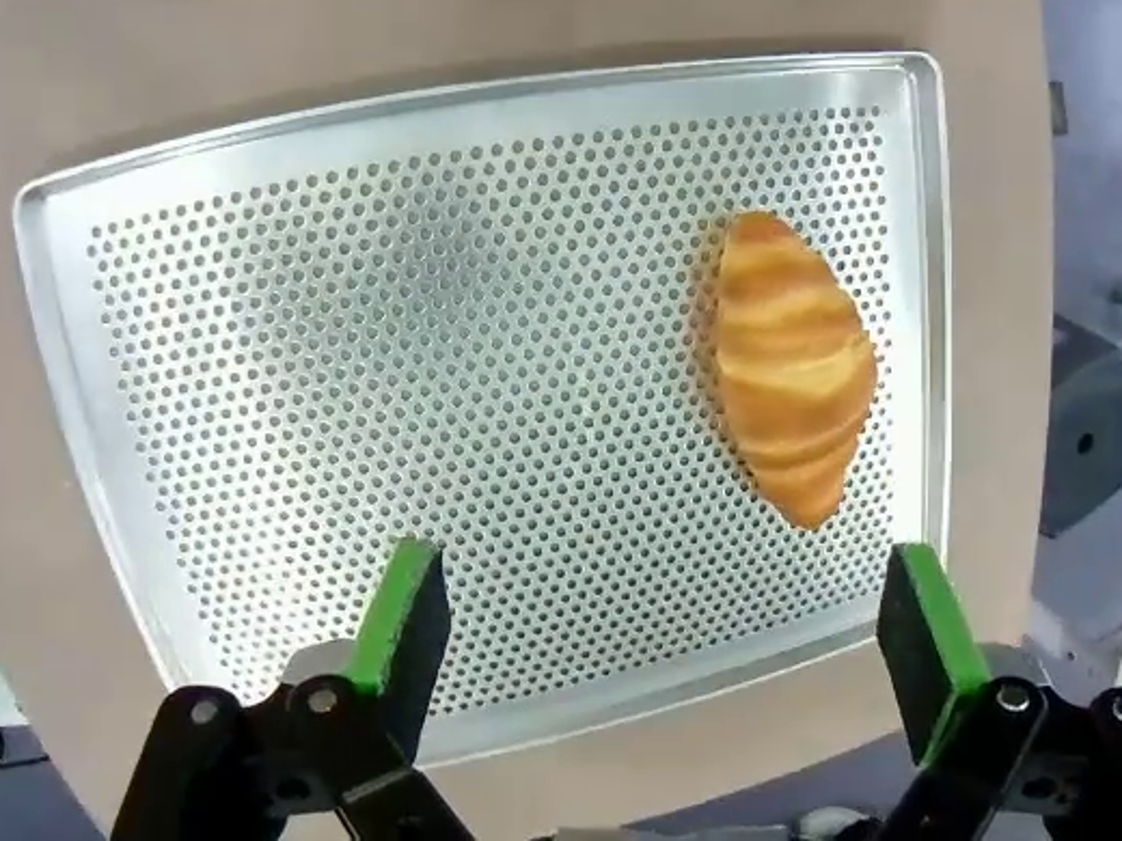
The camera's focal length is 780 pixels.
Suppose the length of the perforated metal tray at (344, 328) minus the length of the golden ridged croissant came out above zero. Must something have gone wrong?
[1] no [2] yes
[1]
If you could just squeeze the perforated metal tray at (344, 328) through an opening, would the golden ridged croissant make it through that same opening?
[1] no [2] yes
[2]
